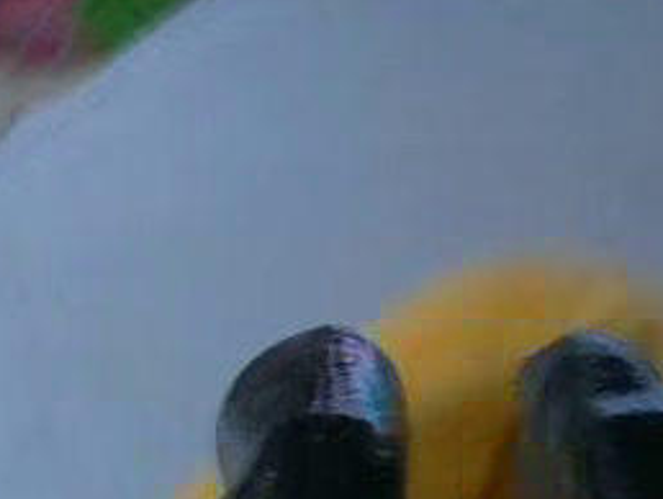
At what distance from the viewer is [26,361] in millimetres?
387

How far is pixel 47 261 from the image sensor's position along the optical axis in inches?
17.87

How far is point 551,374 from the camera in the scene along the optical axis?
0.091 meters

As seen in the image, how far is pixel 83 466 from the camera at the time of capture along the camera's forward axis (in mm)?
326

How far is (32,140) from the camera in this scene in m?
0.581

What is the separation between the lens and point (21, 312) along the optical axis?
421mm
